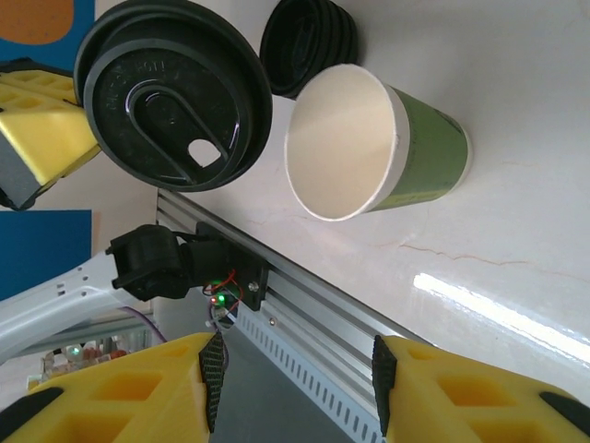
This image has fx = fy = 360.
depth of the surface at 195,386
75 millimetres

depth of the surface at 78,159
170 millimetres

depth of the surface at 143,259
425 millimetres

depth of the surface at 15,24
548 millimetres

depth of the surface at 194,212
623 millimetres

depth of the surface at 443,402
61 millimetres

